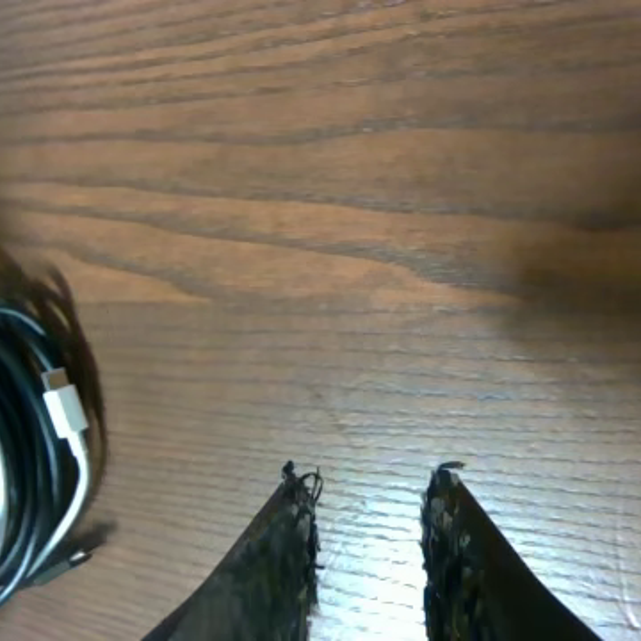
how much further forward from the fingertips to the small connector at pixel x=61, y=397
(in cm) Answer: The axial distance from the jaws to the small connector at pixel x=61, y=397 is 9.8 cm.
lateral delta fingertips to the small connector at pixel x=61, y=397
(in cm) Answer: Measured left/right from the fingertips, the small connector at pixel x=61, y=397 sits 10.4 cm left.
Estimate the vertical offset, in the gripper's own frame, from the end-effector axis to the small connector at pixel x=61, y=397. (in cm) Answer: The up/down move of the end effector in its own frame that lines it up with the small connector at pixel x=61, y=397 is 3.8 cm down.
